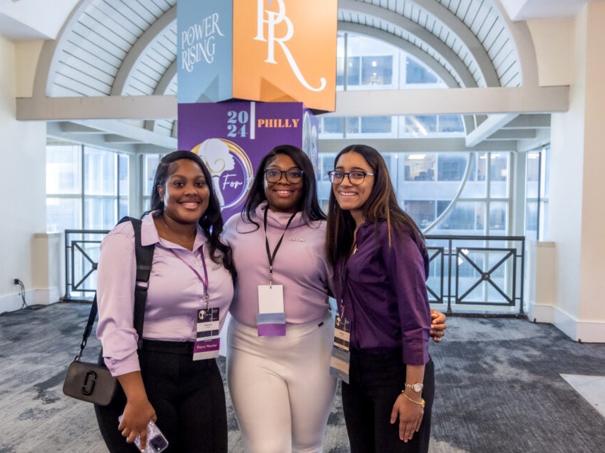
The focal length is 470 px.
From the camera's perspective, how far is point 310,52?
11.1ft

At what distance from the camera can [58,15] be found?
5.24 metres

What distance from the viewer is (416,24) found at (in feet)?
23.7

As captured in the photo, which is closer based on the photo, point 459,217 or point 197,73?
point 197,73

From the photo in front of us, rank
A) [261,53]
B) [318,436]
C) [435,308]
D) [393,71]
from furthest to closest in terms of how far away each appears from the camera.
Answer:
1. [393,71]
2. [435,308]
3. [261,53]
4. [318,436]

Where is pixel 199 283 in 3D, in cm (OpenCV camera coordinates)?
(-32, 18, 145)

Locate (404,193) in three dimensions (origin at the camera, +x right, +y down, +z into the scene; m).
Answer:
(2.32, -0.76, 10.84)

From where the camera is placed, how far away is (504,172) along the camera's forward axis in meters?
9.78

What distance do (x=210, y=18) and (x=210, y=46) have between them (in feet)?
0.61

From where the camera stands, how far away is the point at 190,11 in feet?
11.2

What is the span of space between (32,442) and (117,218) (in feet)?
26.8

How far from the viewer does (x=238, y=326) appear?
1.65 meters

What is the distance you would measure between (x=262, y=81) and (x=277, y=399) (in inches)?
90.2

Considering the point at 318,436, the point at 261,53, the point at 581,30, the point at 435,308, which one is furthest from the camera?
the point at 435,308

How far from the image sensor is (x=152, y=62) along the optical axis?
769 cm

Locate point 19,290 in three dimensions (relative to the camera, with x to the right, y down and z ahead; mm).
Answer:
(-3426, 779, 5523)

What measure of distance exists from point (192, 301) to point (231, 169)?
6.67 ft

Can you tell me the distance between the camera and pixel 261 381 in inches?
61.5

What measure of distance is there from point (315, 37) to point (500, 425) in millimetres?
2801

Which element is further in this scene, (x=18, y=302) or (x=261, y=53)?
(x=18, y=302)

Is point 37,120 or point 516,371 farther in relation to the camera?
point 37,120

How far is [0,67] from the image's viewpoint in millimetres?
5186

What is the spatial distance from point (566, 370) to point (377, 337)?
3.10 m
